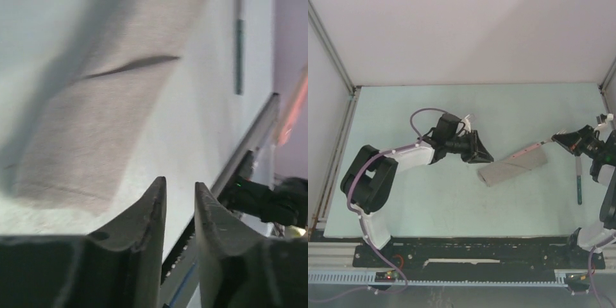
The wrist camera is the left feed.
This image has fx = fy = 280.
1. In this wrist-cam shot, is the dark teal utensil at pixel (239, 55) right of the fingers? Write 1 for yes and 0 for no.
1
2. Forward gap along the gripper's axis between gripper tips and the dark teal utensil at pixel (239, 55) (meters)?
around 0.31 meters
